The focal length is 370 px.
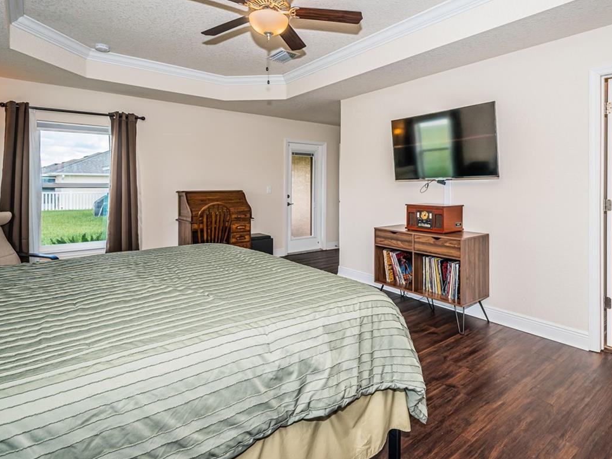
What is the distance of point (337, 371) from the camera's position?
1.42 meters

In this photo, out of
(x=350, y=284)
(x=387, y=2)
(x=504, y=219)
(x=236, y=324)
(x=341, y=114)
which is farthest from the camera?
(x=341, y=114)

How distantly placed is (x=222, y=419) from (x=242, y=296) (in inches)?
20.7

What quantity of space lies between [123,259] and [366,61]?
8.85 ft

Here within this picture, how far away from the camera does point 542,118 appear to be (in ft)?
9.16

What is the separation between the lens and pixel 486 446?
69.1 inches

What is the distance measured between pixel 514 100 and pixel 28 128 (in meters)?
4.83

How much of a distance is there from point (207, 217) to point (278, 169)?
175 cm

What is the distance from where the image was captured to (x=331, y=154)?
6805 millimetres

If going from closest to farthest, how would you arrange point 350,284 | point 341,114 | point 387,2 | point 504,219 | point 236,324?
point 236,324 → point 350,284 → point 387,2 → point 504,219 → point 341,114

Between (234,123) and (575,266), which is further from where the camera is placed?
(234,123)

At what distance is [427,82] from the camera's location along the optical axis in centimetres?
362

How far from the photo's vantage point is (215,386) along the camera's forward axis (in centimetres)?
116

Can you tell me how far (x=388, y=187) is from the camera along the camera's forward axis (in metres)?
4.24

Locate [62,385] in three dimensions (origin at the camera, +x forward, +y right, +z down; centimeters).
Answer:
(99, -58, 37)

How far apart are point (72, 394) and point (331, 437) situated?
949 mm

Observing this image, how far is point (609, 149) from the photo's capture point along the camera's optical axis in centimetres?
252

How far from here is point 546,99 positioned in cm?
275

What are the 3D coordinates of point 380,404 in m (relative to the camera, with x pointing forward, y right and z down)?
(1.62, 0.33, 0.74)

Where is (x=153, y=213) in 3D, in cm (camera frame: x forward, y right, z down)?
(510, -197, -24)

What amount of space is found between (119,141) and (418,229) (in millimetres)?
3590
